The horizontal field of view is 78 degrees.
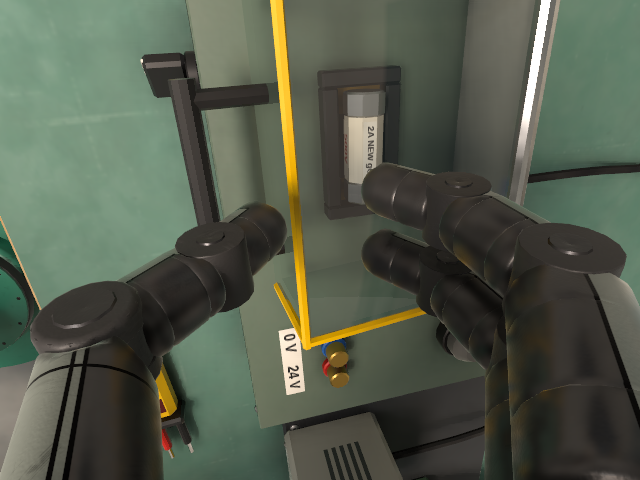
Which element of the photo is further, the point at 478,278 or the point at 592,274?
the point at 478,278

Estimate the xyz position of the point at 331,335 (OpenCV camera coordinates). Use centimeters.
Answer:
(0.5, 4.5, 18.8)

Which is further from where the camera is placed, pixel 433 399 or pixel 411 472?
pixel 411 472

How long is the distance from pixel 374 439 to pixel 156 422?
1.266 feet

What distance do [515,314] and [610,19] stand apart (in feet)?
1.264

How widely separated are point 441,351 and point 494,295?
23.6 cm

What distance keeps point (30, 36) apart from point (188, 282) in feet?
0.819

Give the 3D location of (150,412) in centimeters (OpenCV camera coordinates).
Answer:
(-2.9, 2.9, 6.7)

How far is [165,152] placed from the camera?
0.290 meters

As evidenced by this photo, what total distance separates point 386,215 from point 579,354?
0.226 ft

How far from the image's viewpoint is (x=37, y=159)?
0.894ft

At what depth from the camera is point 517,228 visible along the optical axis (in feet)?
0.265

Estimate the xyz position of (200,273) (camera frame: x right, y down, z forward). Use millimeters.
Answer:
(-29, 8, 96)

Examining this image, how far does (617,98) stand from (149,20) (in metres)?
0.394

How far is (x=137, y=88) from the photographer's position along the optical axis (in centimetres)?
26.9

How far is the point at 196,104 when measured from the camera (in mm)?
152

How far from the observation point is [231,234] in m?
0.107

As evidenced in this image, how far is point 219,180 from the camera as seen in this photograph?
218 millimetres

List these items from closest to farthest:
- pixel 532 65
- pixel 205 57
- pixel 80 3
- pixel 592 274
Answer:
1. pixel 592 274
2. pixel 532 65
3. pixel 205 57
4. pixel 80 3

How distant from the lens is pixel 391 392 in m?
0.321

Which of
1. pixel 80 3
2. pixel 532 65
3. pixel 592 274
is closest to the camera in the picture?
pixel 592 274

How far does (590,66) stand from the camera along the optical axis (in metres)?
0.341

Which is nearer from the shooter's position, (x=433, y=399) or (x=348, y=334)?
(x=348, y=334)
